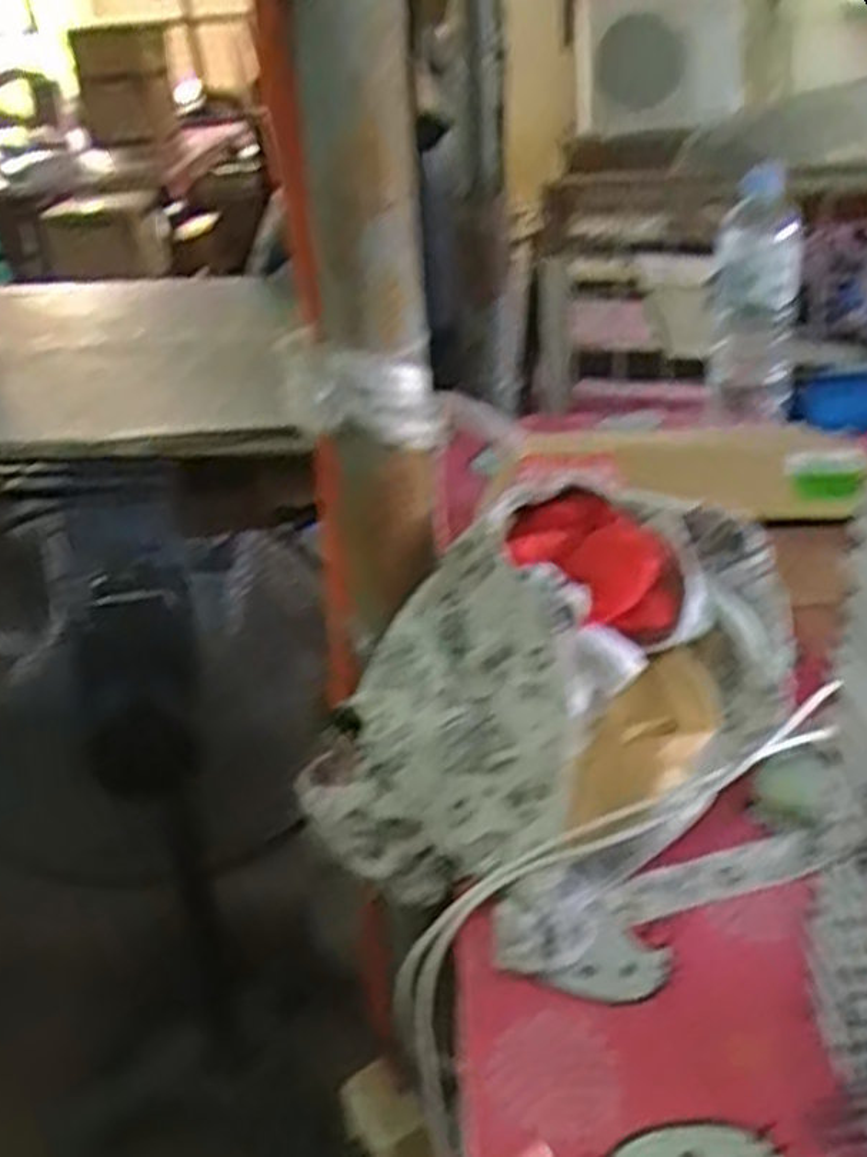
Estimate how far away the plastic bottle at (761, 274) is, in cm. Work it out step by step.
Edges: (766, 162), (745, 418)
Physical span ~ 25.4 cm
Span in the image = sqrt((766 - 745)**2 + (418 - 162)**2) = 257 px
Focal length ~ 1090 px
Depth = focal length * physical span / span in the image = 1090 * 25.4 / 257 = 107.7 cm
